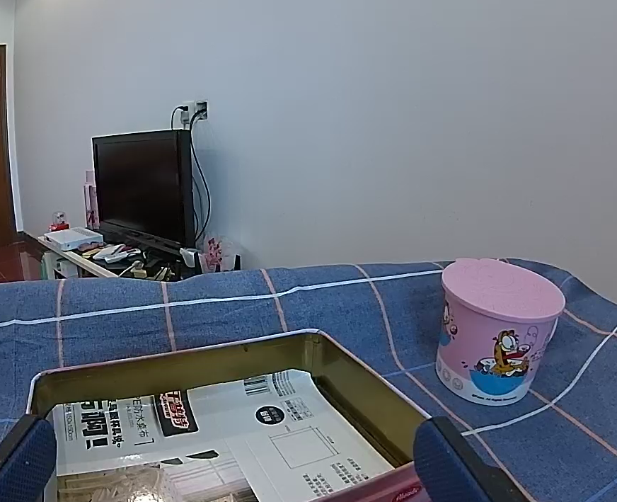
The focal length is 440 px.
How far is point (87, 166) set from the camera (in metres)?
2.370

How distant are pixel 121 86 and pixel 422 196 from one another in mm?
1662

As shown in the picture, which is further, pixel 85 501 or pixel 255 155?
pixel 255 155

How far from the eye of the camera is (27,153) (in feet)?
10.390

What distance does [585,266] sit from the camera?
854 millimetres

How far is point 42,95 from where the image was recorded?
277.4 centimetres

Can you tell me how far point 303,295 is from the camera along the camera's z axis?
1.196 feet

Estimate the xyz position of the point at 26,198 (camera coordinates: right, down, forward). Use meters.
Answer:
(-2.536, -0.541, 3.355)

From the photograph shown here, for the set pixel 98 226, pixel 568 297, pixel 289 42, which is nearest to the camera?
pixel 568 297

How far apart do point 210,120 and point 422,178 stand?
878 mm

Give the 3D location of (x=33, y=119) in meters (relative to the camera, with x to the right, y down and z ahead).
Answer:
(-2.209, -1.163, 2.968)

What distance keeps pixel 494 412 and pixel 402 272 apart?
0.162 metres

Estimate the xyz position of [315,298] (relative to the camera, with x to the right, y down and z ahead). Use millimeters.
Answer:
(6, 40, 366)

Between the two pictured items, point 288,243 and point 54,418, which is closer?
point 54,418

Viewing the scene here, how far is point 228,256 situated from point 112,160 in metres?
0.821

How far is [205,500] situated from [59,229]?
2353 mm

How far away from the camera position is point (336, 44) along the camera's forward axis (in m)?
1.196

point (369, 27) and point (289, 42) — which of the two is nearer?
point (369, 27)

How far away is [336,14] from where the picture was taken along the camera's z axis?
116.9 centimetres

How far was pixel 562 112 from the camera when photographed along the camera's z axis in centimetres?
83.4

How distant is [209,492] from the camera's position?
0.670 ft

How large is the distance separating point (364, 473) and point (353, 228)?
1068 mm

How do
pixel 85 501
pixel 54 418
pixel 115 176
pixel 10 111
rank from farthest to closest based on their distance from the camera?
pixel 10 111
pixel 115 176
pixel 54 418
pixel 85 501
